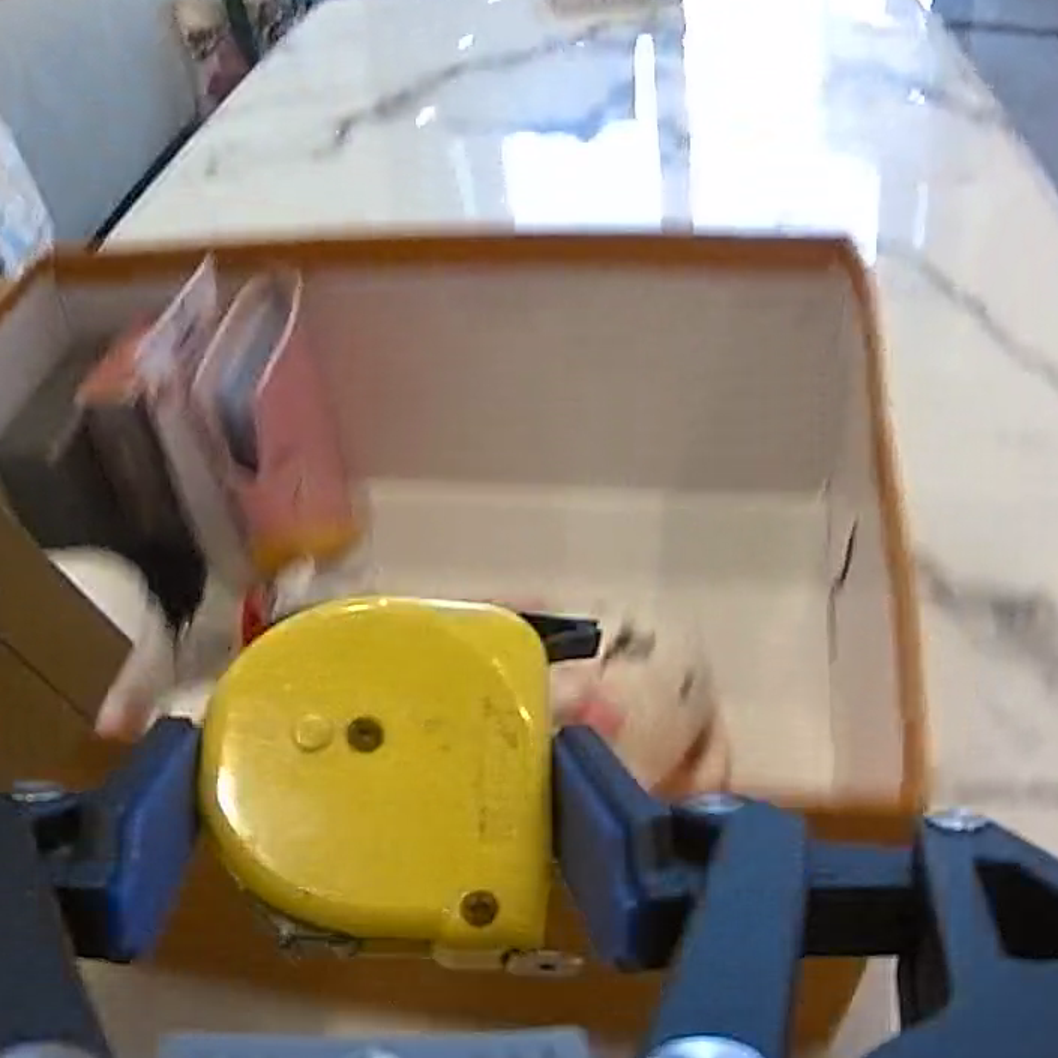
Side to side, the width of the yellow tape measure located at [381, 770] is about 3.7 cm.
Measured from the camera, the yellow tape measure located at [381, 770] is 11.5 cm away.
